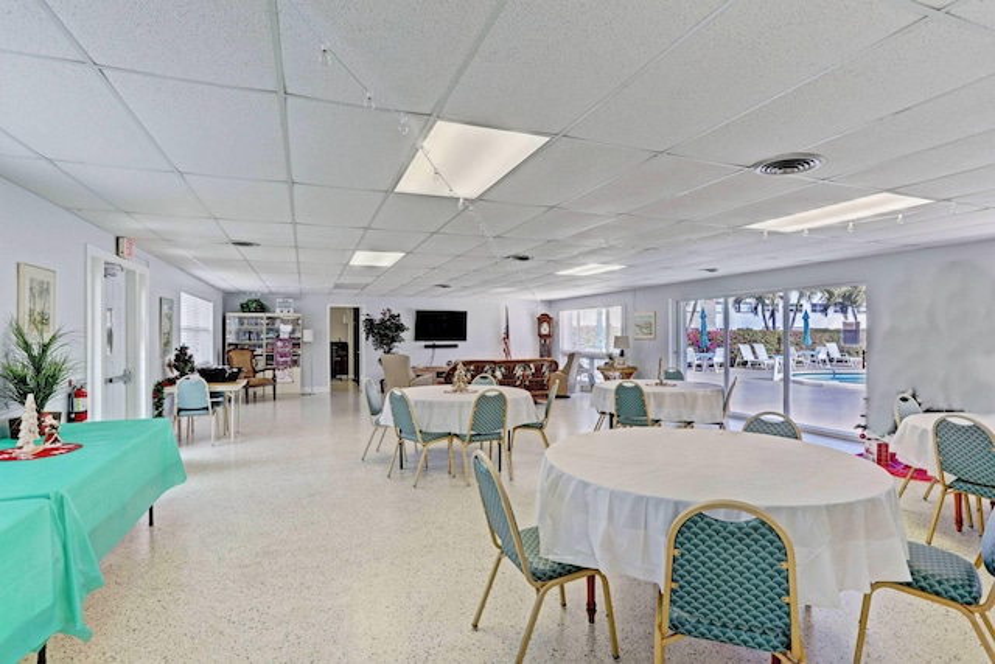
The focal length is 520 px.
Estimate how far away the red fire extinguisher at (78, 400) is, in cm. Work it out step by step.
Edge pixels: (78, 384), (78, 422)
Real size ≈ 29.9 cm
Size in pixels = 422 − 384 = 38 px
Depth = focal length × real size / size in pixels = 520 × 29.9 / 38 = 409.2 cm
